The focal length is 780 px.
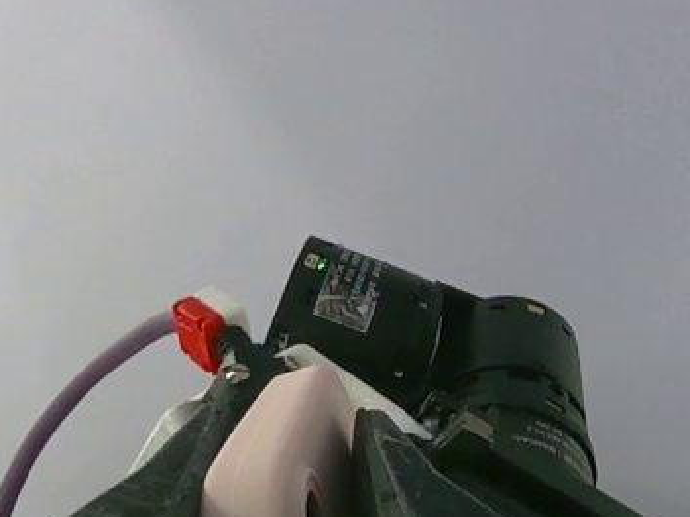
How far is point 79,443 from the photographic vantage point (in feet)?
2.812

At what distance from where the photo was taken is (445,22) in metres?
0.752

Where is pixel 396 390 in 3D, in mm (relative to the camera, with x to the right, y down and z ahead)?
(18, 48, 279)

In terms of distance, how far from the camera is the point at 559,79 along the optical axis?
0.752 meters

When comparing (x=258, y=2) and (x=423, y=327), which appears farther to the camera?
(x=258, y=2)

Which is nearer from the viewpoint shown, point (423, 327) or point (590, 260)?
point (423, 327)

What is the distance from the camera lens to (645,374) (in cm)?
78.8

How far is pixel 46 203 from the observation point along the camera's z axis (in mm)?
817

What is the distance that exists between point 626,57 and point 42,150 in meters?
0.586

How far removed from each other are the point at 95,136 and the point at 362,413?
2.399 ft

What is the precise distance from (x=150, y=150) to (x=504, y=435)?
0.633m

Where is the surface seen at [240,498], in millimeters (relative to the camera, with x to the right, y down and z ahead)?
(-13, 29, 92)

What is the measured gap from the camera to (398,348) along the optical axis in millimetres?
277

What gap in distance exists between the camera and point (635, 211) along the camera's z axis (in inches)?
30.11

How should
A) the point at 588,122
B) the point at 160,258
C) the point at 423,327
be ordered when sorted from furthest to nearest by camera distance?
the point at 160,258, the point at 588,122, the point at 423,327

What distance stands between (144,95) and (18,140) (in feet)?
0.486

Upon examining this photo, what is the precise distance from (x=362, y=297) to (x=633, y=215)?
558 millimetres

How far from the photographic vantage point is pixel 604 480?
31.88 inches

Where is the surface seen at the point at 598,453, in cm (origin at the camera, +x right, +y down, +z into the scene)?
(26.5, 20.4, 80.6)

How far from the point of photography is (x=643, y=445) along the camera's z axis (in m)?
0.800

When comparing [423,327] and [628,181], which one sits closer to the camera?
[423,327]

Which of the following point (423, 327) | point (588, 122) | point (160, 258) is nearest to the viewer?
point (423, 327)

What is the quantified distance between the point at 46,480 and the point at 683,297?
2.366 feet
